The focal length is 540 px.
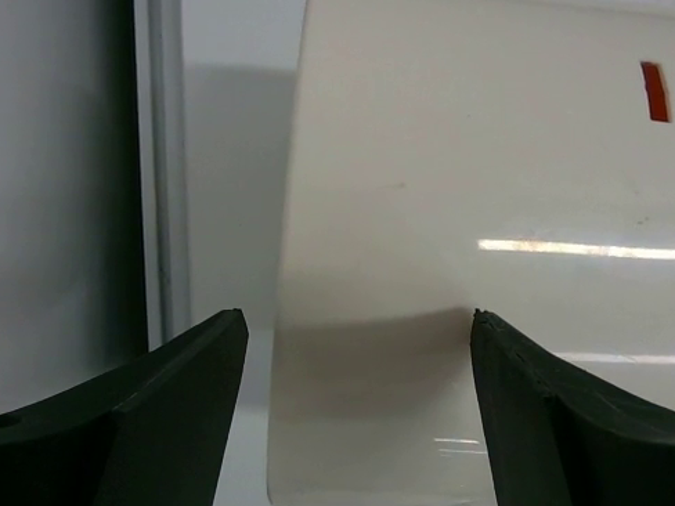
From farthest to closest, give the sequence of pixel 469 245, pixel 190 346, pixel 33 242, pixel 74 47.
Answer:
pixel 74 47 → pixel 33 242 → pixel 469 245 → pixel 190 346

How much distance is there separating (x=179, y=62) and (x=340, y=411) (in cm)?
31.5

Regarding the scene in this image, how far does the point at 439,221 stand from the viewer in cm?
14.5

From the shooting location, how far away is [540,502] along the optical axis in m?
0.087

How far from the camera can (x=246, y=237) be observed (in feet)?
1.279

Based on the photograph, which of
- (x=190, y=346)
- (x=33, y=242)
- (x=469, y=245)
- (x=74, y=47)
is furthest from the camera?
(x=74, y=47)

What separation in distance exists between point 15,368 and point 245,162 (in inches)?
7.67

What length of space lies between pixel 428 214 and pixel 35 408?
0.098 meters

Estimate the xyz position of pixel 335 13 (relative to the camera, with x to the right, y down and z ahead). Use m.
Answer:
(0.000, -0.069, 0.157)

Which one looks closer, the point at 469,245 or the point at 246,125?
the point at 469,245

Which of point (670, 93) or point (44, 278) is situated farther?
point (44, 278)

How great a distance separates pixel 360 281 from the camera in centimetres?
14.5

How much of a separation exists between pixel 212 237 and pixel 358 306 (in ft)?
0.858

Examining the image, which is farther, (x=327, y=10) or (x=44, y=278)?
(x=44, y=278)

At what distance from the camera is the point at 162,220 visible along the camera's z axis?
1.346 feet

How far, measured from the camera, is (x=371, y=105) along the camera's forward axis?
0.147 metres

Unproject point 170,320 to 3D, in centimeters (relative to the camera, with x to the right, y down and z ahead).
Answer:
(-12.6, 5.1, 42.1)

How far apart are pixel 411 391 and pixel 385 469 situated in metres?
0.027

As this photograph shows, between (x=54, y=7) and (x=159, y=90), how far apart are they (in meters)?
0.086

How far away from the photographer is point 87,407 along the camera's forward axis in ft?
0.282

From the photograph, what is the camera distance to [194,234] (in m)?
0.389

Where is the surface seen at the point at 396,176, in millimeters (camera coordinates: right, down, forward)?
(16, -21, 145)

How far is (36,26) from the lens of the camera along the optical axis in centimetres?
36.8
